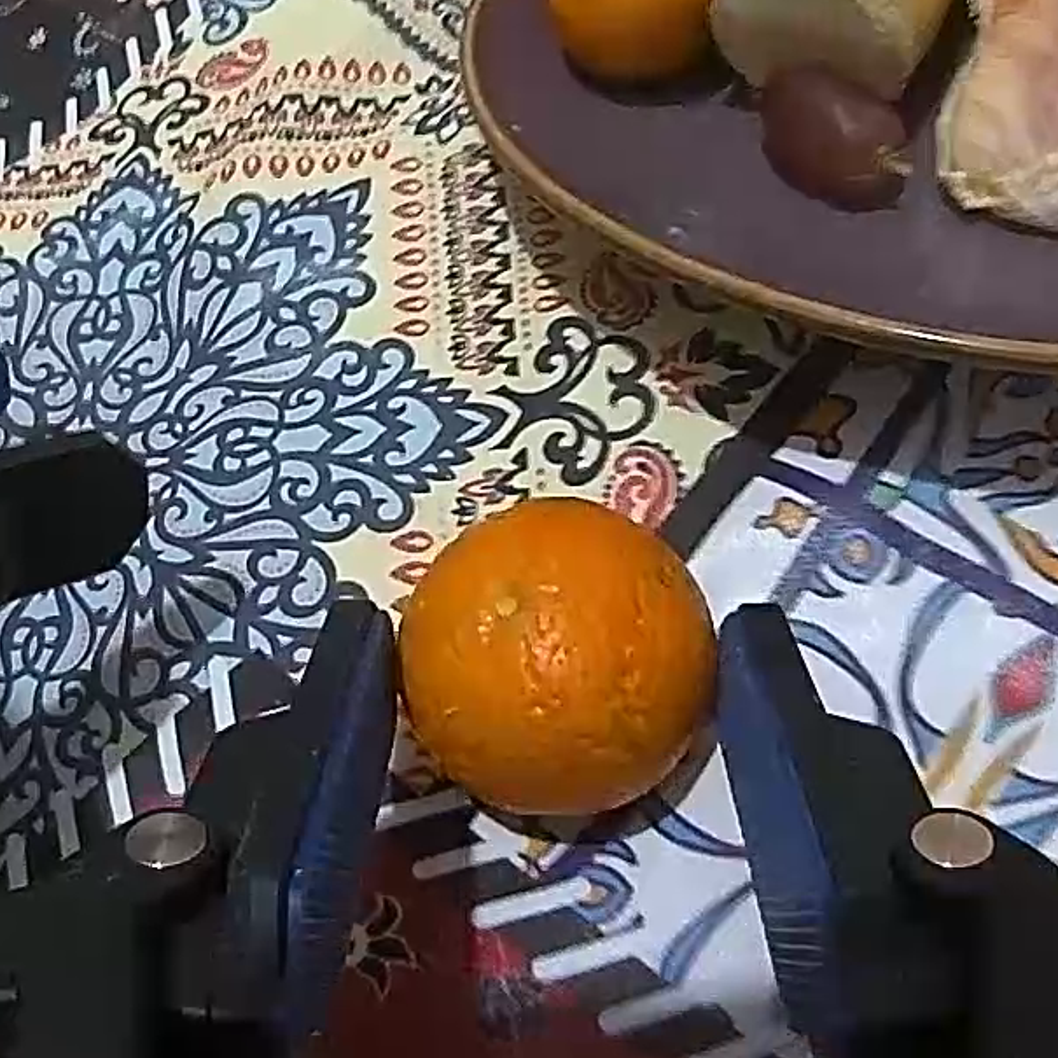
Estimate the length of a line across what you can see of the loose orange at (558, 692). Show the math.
Actual span ≈ 3.7 cm
Opposite edges: (554, 497), (561, 818)
Apparent span = √((561 - 554)² + (818 - 497)²) = 321 px
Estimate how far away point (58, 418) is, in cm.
18.1
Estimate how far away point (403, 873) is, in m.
0.125
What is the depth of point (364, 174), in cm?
19.8
